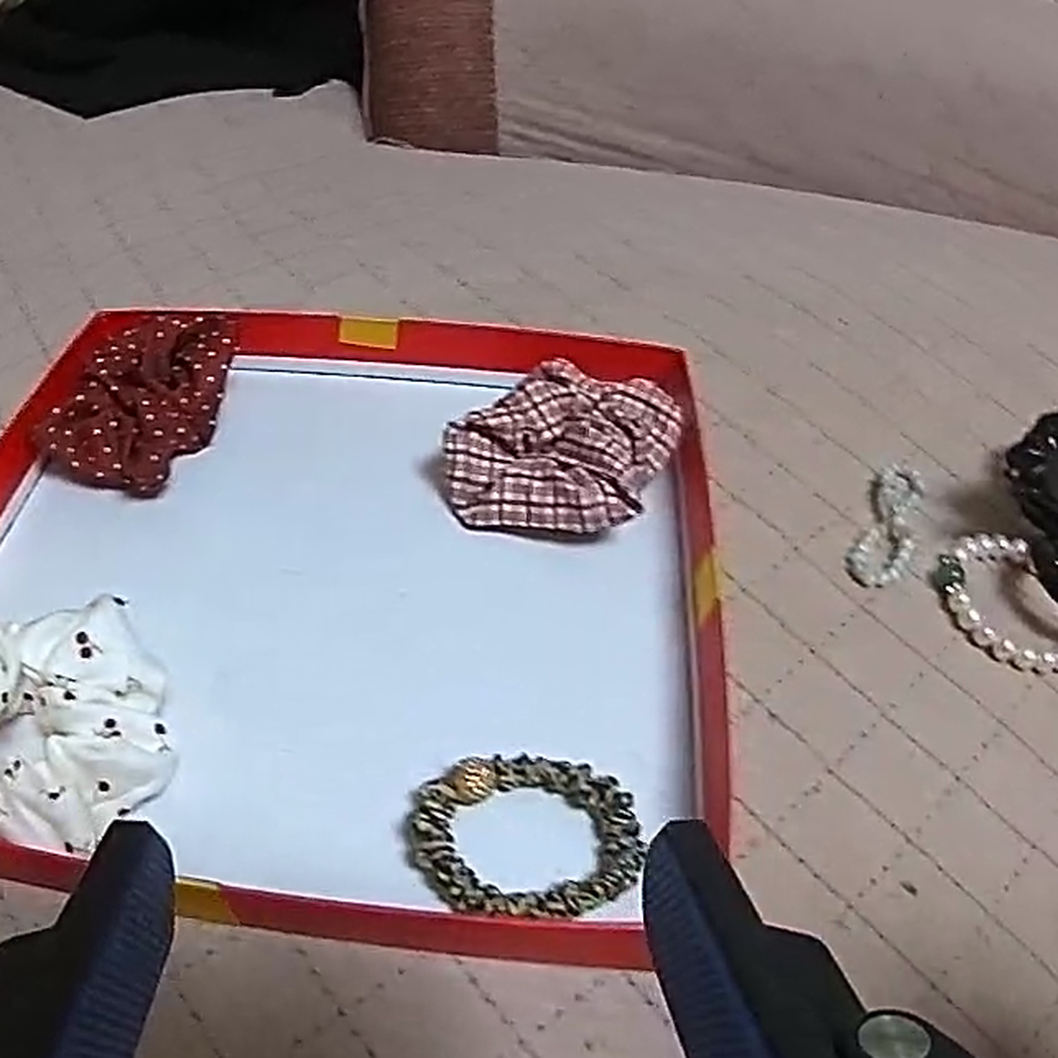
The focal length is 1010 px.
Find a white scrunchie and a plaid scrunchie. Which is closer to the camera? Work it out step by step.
White scrunchie: at (30, 724), depth ≈ 27.1 cm
Plaid scrunchie: at (556, 461), depth ≈ 35.9 cm
Compare the depths: 27.1 < 35.9
Closer to the camera: white scrunchie
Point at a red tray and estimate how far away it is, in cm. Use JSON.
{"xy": [691, 540], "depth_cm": 34.5}
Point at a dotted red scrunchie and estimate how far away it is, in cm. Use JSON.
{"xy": [137, 403], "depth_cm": 36.4}
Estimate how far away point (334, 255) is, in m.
0.524
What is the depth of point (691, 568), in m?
0.336
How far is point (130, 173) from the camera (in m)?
0.596
